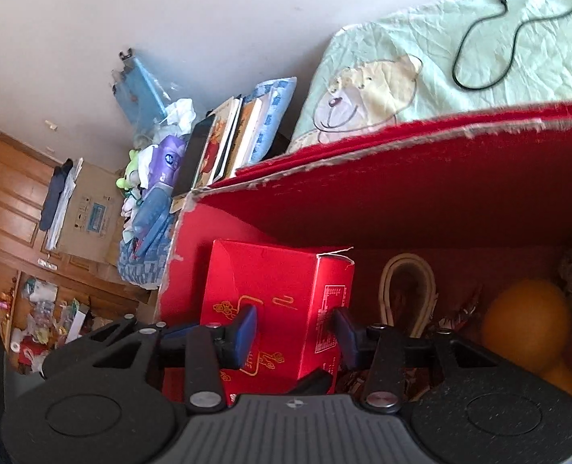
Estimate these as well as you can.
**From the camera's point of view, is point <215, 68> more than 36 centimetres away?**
yes

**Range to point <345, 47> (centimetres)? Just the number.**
40.3

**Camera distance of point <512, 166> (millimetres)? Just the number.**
96

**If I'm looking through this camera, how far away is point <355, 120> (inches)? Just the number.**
12.9

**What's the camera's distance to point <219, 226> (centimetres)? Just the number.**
23.6

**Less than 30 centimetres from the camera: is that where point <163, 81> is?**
no

